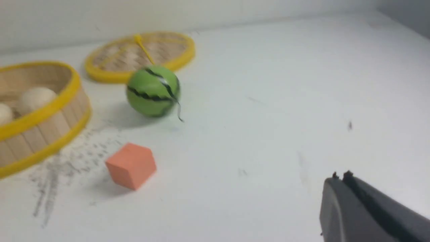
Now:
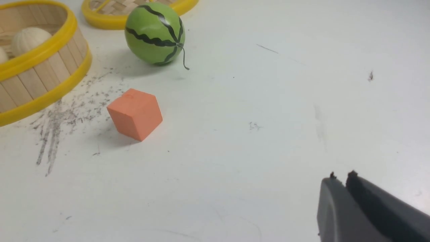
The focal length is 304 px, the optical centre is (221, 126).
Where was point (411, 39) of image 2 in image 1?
[387, 90]
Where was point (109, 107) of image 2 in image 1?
[106, 161]
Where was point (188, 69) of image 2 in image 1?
[182, 121]
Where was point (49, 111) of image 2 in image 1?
[48, 163]
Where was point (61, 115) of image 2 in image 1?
[60, 166]
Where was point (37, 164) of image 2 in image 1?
[34, 215]
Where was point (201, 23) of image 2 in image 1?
[195, 77]
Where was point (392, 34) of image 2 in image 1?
[369, 86]
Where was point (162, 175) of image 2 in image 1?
[155, 225]
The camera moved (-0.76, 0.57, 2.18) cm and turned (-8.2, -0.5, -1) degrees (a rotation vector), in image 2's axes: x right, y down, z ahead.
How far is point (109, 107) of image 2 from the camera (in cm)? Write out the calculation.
Match in image 1: (106, 161)
Lens distortion: small
With the camera's turn undone = (106, 161) rotated by (8.2, 0.5, 1) degrees = (109, 115)
Shift in y = 115 - 107 = 8 px, too small to triangulate
Estimated depth ≈ 30.1 cm
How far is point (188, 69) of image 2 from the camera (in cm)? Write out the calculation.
Match in image 1: (182, 121)
Lens distortion: small
With the camera's turn undone = (182, 121) rotated by (8.2, 0.5, 1) degrees = (185, 76)
Shift in y = 76 - 69 = 7 px, too small to triangulate
Estimated depth ≈ 40.1 cm
